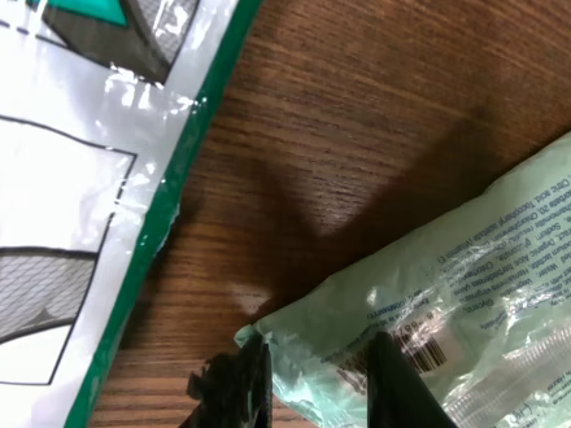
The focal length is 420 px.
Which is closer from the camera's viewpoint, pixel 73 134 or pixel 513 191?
pixel 73 134

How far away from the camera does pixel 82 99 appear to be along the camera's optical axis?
0.049 meters

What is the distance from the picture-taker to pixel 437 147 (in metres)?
0.088

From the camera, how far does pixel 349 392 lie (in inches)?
3.80

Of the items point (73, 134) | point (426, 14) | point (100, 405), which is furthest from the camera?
point (100, 405)

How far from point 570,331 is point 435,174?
0.059 m

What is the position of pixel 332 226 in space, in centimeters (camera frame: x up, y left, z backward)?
(-0.3, -1.0, -9.0)

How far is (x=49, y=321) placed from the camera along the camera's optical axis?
62mm

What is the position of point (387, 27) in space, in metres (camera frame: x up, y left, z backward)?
(0.033, -0.018, -0.073)

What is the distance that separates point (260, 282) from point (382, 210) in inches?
1.21

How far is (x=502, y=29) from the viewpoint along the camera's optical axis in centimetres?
8.0

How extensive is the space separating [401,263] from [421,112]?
34mm

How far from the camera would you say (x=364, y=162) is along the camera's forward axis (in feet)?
0.278

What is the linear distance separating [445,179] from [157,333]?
71mm

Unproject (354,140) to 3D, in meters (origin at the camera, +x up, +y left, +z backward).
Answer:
(0.014, -0.014, -0.082)

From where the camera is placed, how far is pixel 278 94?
0.241 feet

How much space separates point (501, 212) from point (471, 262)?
0.046 feet

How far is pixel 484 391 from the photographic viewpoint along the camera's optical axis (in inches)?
4.18

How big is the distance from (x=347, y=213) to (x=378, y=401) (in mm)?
37

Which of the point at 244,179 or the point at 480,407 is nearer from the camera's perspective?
the point at 244,179

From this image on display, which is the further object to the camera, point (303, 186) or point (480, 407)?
point (480, 407)

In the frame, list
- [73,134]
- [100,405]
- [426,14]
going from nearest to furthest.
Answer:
1. [73,134]
2. [426,14]
3. [100,405]

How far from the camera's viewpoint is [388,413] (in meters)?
0.069
